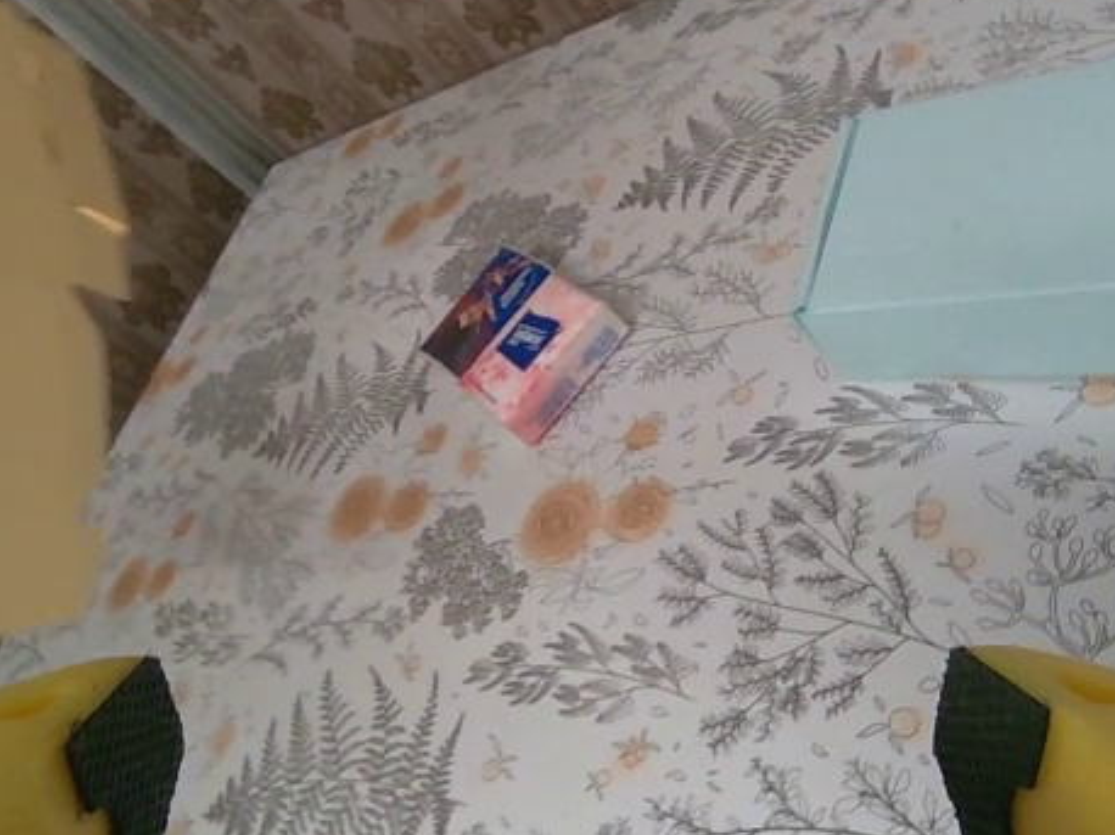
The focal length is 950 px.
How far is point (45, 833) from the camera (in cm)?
7.0
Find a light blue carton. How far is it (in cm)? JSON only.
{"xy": [1106, 217], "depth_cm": 29.2}
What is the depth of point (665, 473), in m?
0.399
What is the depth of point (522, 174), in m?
0.620
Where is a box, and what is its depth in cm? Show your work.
Pixel: (527, 334)
Endpoints: (476, 398), (568, 286)
Size in the image = sqrt((568 - 476)^2 + (398 - 286)^2) = 145 px
True size: about 7.1 cm
Depth = focal length * true size / size in the image = 950 * 7.1 / 145 = 46.5 cm
